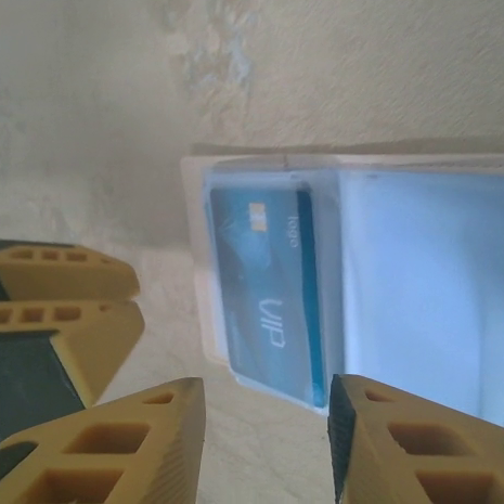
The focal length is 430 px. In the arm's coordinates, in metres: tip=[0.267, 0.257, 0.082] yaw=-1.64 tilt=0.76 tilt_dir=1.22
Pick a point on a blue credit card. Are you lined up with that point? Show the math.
Blue credit card: pixel (261, 224)
Where the gripper would land, going straight down: (408, 303)
Gap right in the image ≈ -0.057 m
Gap up in the image ≈ 0.019 m
Image right, in the arm's axes = (cos(yaw), sin(yaw)) = (cos(-1.64), sin(-1.64)) = (-0.069, -0.998)
Image up, in the arm's axes = (-sin(yaw), cos(yaw)) = (0.998, -0.069)
Move = gap right × image right + gap up × image up = -0.057 × (-0.069, -0.998) + 0.019 × (0.998, -0.069) = (0.023, 0.056) m
New position = tip + move = (0.267, 0.257) + (0.023, 0.056) = (0.290, 0.313) m
Distance to move = √(0.023² + 0.056²) = 0.061 m
Lined up (within 0.02 m)? 0.061 ≥ 0.02, so no
